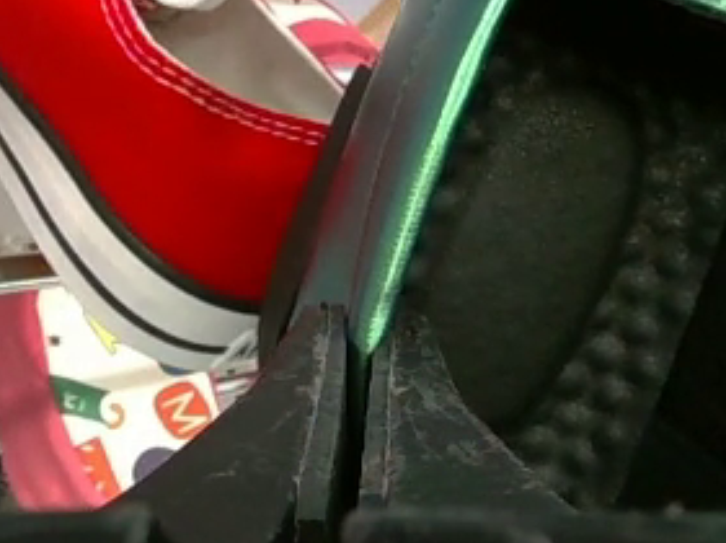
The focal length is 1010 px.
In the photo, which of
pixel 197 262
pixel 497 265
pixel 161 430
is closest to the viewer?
pixel 497 265

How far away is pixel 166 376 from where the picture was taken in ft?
1.293

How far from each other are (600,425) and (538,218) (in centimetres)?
4.0

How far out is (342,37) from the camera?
470 millimetres

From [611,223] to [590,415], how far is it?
1.43 inches

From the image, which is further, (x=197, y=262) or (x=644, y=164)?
(x=197, y=262)

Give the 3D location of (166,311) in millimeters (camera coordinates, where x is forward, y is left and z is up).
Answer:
(234, 45, -9)

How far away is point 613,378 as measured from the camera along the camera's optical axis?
0.190m

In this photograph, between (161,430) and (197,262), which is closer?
(197,262)

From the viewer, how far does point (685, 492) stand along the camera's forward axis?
0.600 feet

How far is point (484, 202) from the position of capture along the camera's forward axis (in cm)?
18.8

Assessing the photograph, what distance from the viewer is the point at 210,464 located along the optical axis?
89 mm

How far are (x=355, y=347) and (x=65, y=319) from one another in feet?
0.904

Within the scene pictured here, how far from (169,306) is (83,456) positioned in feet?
0.508

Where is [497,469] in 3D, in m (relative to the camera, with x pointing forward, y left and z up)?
(0.087, -0.012, -0.017)

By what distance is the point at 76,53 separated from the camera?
0.726 feet

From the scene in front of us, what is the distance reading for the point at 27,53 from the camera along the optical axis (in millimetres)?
225

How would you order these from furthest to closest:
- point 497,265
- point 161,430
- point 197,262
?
1. point 161,430
2. point 197,262
3. point 497,265

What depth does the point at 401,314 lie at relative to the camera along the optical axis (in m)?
0.135

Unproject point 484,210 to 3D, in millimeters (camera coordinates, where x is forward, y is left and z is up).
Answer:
(188, -23, 11)

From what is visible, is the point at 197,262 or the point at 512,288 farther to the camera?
the point at 197,262

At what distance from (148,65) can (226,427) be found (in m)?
0.139

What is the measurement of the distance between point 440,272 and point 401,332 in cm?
5.9
